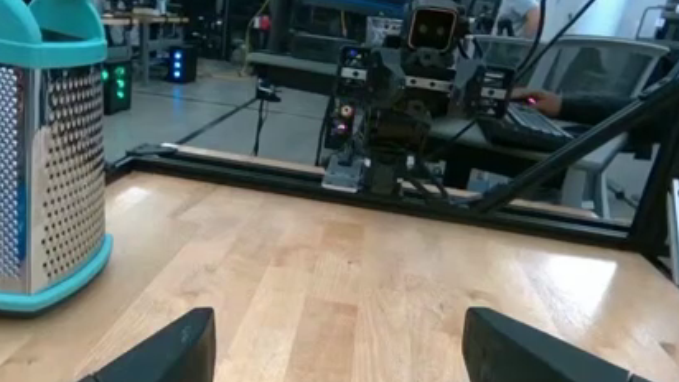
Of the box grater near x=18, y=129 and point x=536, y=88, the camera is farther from point x=536, y=88.
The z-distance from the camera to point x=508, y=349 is 9.0 cm.
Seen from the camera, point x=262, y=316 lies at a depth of 44.7 cm.
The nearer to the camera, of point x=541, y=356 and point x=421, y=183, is point x=541, y=356.
